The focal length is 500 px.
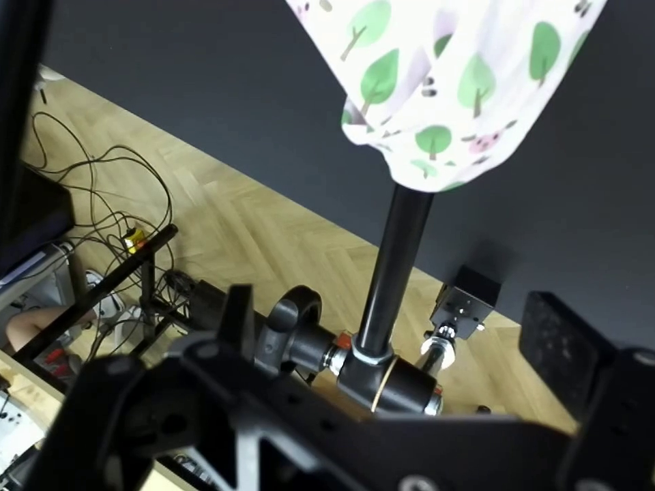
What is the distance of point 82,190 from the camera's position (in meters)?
2.314

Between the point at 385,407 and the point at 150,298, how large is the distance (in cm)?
209.7

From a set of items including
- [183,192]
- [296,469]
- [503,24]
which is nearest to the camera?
[296,469]

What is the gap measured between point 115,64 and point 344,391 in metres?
0.485

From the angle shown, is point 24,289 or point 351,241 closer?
point 351,241

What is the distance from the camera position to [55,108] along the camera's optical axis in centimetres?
203.7

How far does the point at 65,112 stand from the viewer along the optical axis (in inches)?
79.58

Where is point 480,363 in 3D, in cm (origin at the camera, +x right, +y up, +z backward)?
(52.5, -40.7, -176.3)

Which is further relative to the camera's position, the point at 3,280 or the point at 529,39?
the point at 3,280

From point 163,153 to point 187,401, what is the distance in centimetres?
192.4

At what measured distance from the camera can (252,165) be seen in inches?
23.14

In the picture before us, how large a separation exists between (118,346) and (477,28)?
289.6 cm

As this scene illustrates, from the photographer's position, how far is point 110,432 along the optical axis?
0.086 m

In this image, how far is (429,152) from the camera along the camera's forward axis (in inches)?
7.39

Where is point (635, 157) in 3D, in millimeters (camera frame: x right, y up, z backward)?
(238, 68, -405)

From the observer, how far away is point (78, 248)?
262.2 centimetres

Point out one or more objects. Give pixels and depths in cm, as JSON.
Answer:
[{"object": "handle", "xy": [394, 273], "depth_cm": 27.9}, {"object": "towel", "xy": [449, 89], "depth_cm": 15.7}]

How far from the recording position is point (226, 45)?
50.4 cm
